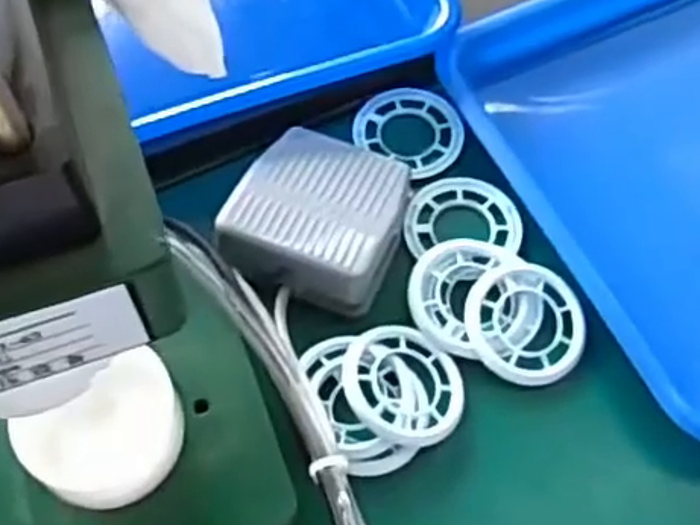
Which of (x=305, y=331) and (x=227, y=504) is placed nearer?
(x=227, y=504)

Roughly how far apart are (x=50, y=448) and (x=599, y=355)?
246mm

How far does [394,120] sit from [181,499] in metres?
0.236

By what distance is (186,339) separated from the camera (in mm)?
383

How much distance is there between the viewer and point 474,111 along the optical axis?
475 mm

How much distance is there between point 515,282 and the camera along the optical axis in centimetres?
43.9

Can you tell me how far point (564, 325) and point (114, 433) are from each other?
0.210m

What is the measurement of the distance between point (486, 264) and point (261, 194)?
0.367ft

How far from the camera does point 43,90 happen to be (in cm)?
16.7

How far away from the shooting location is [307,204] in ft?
1.436

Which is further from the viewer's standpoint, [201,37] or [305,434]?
[305,434]

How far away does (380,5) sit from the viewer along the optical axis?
1.681ft

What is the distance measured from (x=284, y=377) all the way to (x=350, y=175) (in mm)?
115

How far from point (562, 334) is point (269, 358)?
141 millimetres

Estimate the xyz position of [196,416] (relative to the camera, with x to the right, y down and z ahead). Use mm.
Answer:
(-62, 62, 375)

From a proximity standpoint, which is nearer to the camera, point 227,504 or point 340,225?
point 227,504

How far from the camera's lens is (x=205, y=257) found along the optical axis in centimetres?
40.3

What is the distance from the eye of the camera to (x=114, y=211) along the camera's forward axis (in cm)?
18.6

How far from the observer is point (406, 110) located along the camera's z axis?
0.500m

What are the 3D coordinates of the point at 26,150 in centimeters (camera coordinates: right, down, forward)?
(-5.7, -2.0, 16.2)

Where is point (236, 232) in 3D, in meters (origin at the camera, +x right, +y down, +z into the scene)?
(-0.052, -0.014, 0.424)

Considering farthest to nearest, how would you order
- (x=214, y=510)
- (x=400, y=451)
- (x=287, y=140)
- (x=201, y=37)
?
1. (x=287, y=140)
2. (x=400, y=451)
3. (x=214, y=510)
4. (x=201, y=37)

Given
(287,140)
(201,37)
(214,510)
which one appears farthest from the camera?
(287,140)
